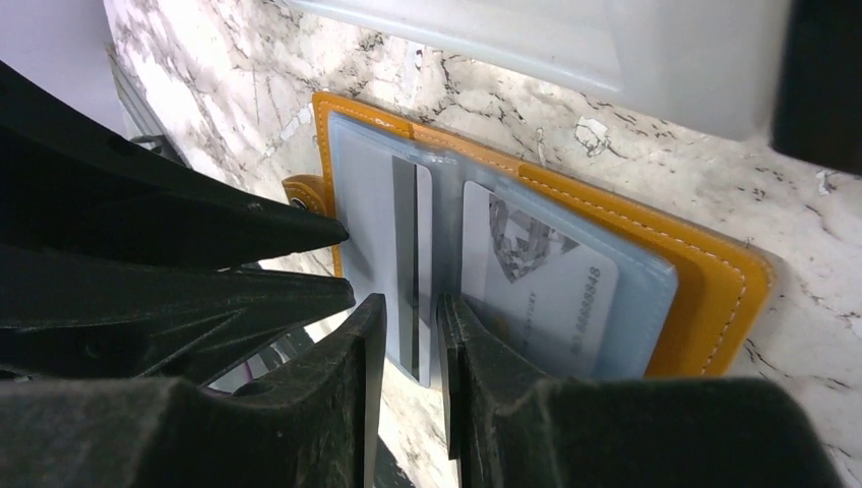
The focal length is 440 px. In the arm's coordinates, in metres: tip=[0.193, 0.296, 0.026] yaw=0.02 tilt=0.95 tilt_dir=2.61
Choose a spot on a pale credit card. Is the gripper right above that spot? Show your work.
Pale credit card: pixel (537, 280)
Going straight down, the gripper lands at: (422, 297)
Error right in the picture ~ 0.043 m
Error up in the picture ~ 0.024 m
Picture right, in the arm's axes = (cos(yaw), sin(yaw)) = (cos(0.02), sin(0.02)) = (1.000, 0.020)
Picture up, in the arm's axes = (-sin(yaw), cos(yaw)) = (-0.020, 1.000)
Move = error right * picture right + error up * picture up = 0.043 * (1.000, 0.020) + 0.024 * (-0.020, 1.000) = (0.043, 0.025) m
New position = tip + move = (0.193, 0.296) + (0.043, 0.025) = (0.236, 0.321) m
Distance to move = sqrt(0.043**2 + 0.025**2) = 0.050 m
Lined up (within 0.02 m)? 0.050 >= 0.02, so no
